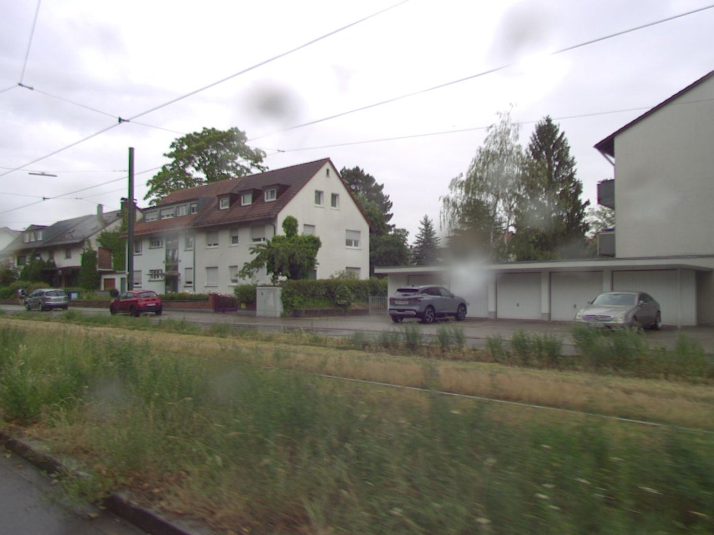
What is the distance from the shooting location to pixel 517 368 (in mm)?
10307

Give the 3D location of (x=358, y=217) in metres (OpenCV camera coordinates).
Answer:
(0.11, -3.83, 43.60)

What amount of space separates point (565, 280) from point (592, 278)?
1.15 meters

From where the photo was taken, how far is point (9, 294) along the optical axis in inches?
2339

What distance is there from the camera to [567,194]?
170 feet

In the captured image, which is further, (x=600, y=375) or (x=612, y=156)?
(x=612, y=156)

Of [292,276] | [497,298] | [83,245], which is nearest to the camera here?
[497,298]

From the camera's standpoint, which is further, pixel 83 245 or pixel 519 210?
pixel 83 245

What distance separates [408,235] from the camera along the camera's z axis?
7588 centimetres

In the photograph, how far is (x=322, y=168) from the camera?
134 ft

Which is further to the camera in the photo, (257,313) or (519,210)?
(519,210)

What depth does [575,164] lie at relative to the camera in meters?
52.4

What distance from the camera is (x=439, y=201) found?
4662 cm

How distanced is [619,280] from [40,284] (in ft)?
192

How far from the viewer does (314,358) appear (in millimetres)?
11263

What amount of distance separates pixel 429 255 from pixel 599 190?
3156 centimetres

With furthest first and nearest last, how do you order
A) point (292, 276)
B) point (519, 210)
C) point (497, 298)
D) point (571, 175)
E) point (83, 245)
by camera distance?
1. point (83, 245)
2. point (571, 175)
3. point (519, 210)
4. point (292, 276)
5. point (497, 298)

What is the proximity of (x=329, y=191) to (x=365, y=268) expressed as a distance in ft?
21.9

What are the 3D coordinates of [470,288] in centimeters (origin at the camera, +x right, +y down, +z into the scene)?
(566, 100, 2734)

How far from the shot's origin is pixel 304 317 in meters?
28.6

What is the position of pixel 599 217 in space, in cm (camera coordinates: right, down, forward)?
(3120, -625, 7046)

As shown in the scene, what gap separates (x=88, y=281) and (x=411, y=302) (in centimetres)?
4597

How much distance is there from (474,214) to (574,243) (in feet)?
34.5
